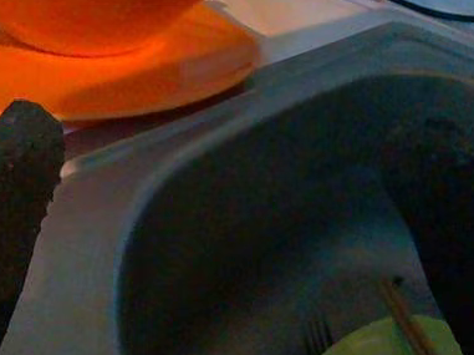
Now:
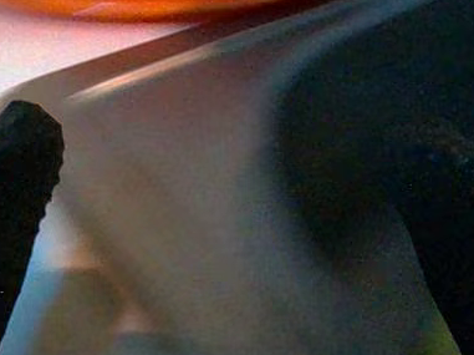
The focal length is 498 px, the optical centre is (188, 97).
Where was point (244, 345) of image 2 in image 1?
out of view
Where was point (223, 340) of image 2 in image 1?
out of view
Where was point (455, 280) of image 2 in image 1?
on the gripper
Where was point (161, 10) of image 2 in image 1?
hidden
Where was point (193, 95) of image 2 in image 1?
[45, 229]
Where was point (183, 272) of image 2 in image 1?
out of view
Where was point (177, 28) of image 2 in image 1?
hidden
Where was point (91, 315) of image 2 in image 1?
out of view
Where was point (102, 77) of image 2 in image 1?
out of view
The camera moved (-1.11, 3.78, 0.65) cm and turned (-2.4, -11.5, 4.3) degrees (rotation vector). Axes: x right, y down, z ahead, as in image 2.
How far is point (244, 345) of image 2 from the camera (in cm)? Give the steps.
Match in image 1: out of view, so can't triangulate
Depth by eye ≈ 8.5 cm
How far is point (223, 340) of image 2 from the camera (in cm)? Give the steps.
Match in image 1: out of view, so can't triangulate
Depth by eye ≈ 8.6 cm
